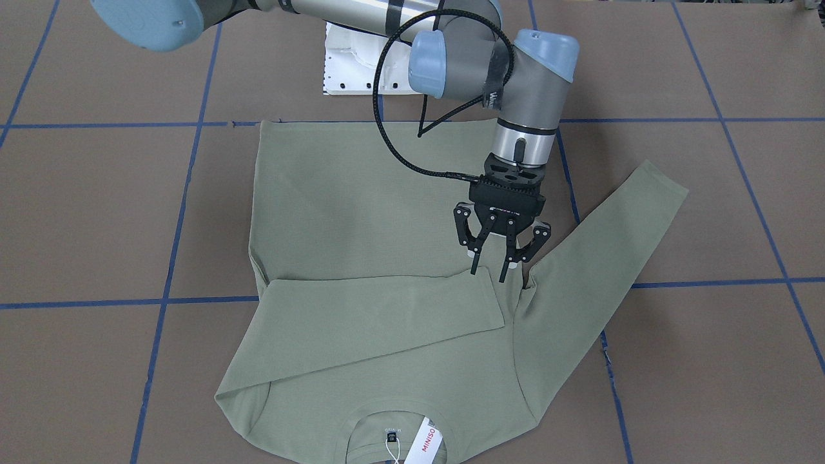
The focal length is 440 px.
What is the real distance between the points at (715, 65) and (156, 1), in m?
1.230
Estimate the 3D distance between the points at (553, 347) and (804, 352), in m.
0.467
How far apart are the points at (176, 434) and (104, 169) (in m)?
0.561
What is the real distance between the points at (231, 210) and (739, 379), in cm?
99.8
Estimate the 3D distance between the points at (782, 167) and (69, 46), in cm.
167.0
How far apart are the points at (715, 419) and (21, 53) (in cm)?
161.9
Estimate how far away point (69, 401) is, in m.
0.734
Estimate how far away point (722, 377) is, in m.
0.793
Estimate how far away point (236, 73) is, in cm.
103.2
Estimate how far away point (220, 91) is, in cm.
101.4
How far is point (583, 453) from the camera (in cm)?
73.0
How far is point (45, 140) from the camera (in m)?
0.936
